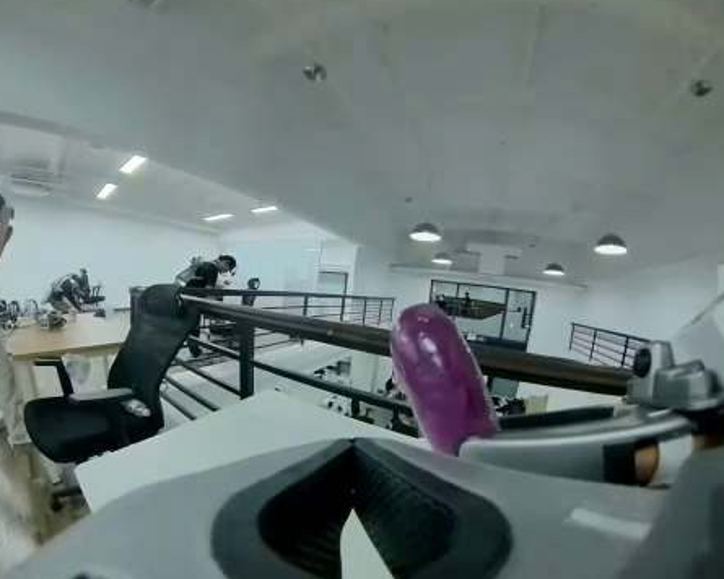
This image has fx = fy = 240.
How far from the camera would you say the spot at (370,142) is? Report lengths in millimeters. Looks like 3513 millimeters.
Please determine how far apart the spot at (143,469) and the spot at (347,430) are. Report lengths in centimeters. Looks like 48.0 centimeters.
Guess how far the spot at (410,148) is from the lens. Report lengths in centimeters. The camera is 358.5 centimeters from the spot at (410,148).
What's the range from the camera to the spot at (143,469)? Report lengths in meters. Its depth is about 0.289 meters.
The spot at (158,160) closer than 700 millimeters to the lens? No.
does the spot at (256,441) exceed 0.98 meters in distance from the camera No.
